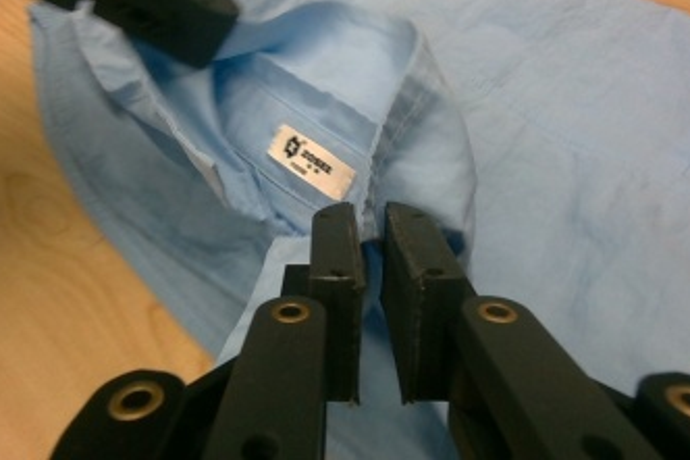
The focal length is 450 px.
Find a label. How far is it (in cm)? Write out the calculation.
Location: (302, 155)
Edges: (301, 178), (321, 147)
Apparent span = sqrt((321 - 301)**2 + (178 - 147)**2) = 37 px
Real span ~ 1.2 cm
Depth = focal length * real span / apparent span = 450 * 1.2 / 37 = 14.6 cm
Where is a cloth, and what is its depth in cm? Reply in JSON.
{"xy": [585, 109], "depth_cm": 19.3}
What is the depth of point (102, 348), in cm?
15.4
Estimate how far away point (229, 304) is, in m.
0.157
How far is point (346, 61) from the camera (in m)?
0.147
